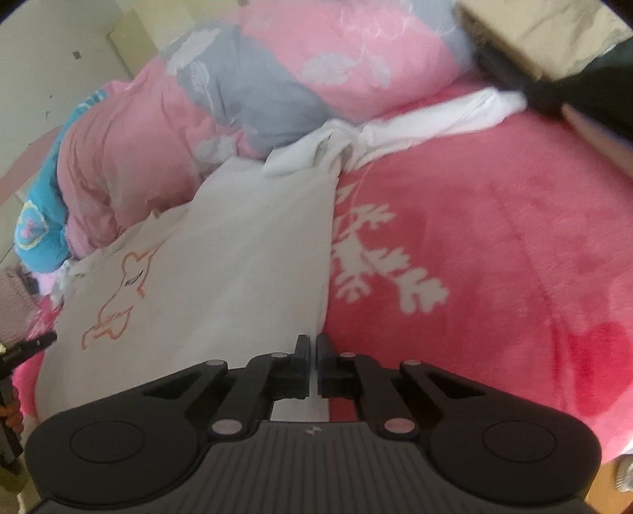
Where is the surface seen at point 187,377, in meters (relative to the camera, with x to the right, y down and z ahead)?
(-0.039, 0.033, 0.080)

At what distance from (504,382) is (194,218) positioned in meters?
0.38

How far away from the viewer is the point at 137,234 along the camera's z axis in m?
0.45

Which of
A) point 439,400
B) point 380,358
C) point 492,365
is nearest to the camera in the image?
point 439,400

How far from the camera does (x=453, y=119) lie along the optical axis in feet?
0.90

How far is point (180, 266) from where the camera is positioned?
0.30m

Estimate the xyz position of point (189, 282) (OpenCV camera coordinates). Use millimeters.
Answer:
(-126, 12, 274)

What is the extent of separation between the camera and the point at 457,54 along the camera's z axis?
31.8 centimetres

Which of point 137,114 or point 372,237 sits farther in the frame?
point 137,114

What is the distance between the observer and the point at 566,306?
0.12 metres

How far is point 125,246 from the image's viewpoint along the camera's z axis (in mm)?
438

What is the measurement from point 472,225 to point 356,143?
178mm

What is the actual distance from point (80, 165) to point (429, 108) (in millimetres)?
573

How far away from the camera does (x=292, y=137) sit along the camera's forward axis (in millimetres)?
397

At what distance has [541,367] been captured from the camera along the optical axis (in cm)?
10.6

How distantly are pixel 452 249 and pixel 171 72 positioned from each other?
1.499 ft

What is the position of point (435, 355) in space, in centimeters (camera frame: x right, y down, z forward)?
(6.1, 4.3, 13.7)

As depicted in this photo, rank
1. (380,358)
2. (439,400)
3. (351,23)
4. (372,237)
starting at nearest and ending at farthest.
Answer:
1. (439,400)
2. (380,358)
3. (372,237)
4. (351,23)

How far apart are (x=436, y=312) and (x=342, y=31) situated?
0.38 m

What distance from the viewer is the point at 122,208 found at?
0.47 metres

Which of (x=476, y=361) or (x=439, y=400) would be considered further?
(x=476, y=361)

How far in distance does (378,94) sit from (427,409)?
409 millimetres

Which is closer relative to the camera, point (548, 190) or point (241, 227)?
point (548, 190)
